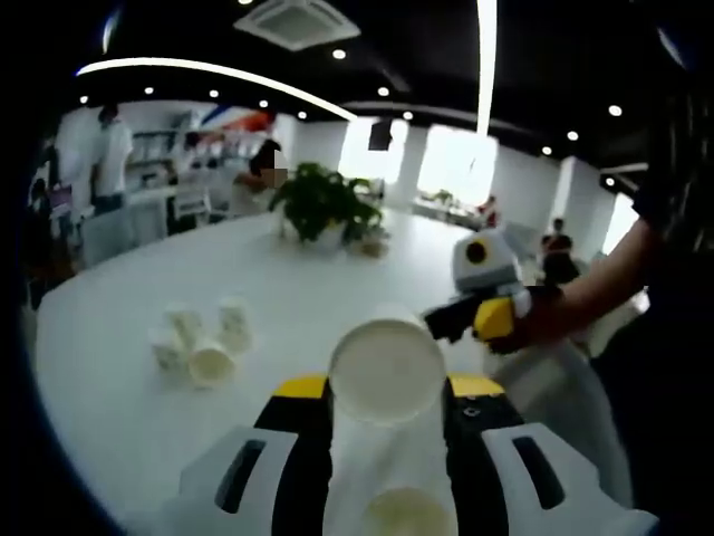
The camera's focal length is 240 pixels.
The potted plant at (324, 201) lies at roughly 0.7 m from the camera.
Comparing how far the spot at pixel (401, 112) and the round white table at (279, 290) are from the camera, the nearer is the round white table at (279, 290).
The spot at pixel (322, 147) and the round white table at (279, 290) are 6.1 m apart.
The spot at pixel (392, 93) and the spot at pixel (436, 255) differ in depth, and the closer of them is the spot at pixel (436, 255).
